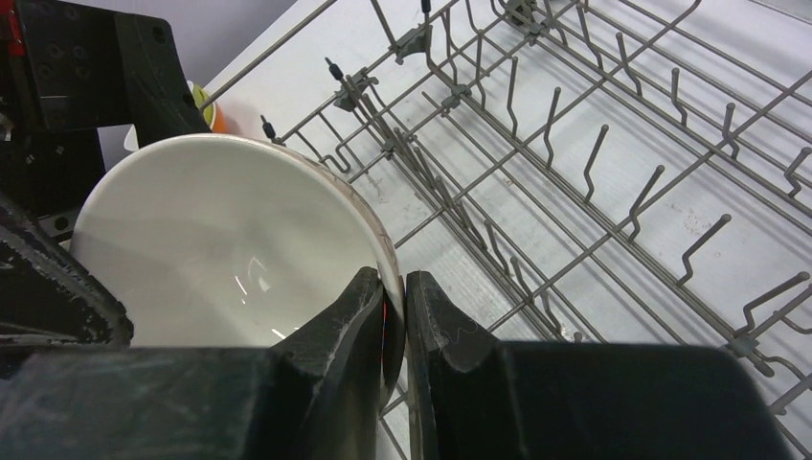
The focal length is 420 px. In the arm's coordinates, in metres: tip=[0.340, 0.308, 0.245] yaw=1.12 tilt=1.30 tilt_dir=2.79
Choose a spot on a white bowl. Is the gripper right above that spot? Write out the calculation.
White bowl: at (227, 237)
Where the gripper would land: (394, 280)
Offset right in the image ~ -0.065 m
Offset up in the image ~ 0.019 m
Image right, in the arm's axes = (cos(yaw), sin(yaw)) = (cos(1.12), sin(1.12)) = (0.436, 0.900)
Image up, in the arm's axes = (-sin(yaw), cos(yaw)) = (-0.900, 0.436)
Move = offset right * image right + offset up * image up = -0.065 * (0.436, 0.900) + 0.019 * (-0.900, 0.436) = (-0.045, -0.050) m
Target = tip + move = (0.340, 0.308) + (-0.045, -0.050) = (0.295, 0.258) m
Distance to move = sqrt((-0.045)**2 + (-0.050)**2) = 0.067 m
Lined up (within 0.02 m)? 0.067 >= 0.02, so no
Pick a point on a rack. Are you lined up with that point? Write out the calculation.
Rack: at (672, 128)
Where the gripper would land: (394, 280)
Offset right in the image ~ 0.179 m
Offset up in the image ~ 0.184 m
Image right, in the arm's axes = (cos(yaw), sin(yaw)) = (cos(1.12), sin(1.12)) = (0.436, 0.900)
Image up, in the arm's axes = (-sin(yaw), cos(yaw)) = (-0.900, 0.436)
Move = offset right * image right + offset up * image up = 0.179 * (0.436, 0.900) + 0.184 * (-0.900, 0.436) = (-0.088, 0.241) m
Target = tip + move = (0.340, 0.308) + (-0.088, 0.241) = (0.252, 0.549) m
Distance to move = sqrt((-0.088)**2 + 0.241**2) = 0.257 m
Lined up (within 0.02 m)? 0.257 >= 0.02, so no
